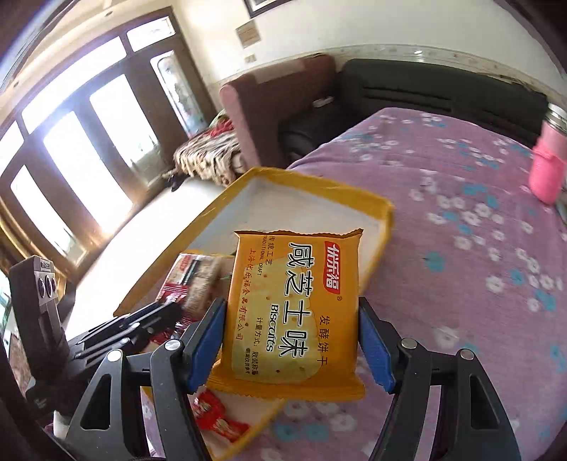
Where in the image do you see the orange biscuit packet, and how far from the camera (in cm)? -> column 294, row 301, 10.4 centimetres
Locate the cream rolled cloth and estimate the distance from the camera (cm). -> Not in frame
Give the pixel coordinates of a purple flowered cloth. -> column 461, row 220
